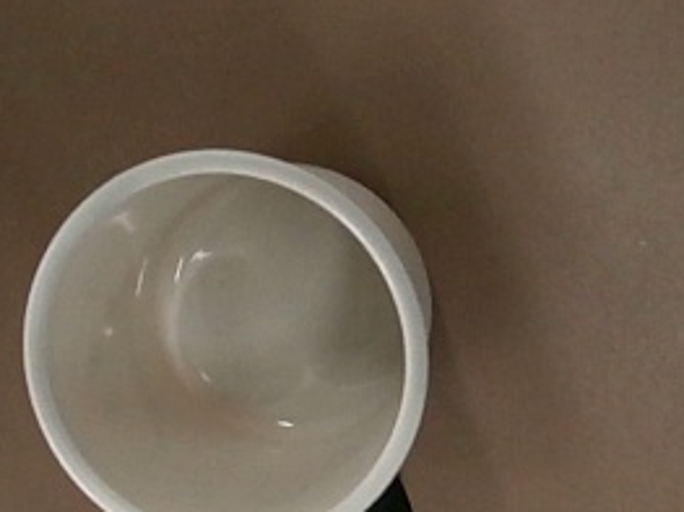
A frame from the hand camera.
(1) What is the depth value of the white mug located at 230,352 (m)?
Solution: 0.321 metres
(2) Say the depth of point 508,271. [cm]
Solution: 30.9 centimetres
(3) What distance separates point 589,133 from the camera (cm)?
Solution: 30.2 centimetres
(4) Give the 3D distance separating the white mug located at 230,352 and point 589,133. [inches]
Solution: 5.1 inches
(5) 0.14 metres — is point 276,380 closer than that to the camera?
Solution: no
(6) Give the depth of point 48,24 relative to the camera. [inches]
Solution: 12.7 inches
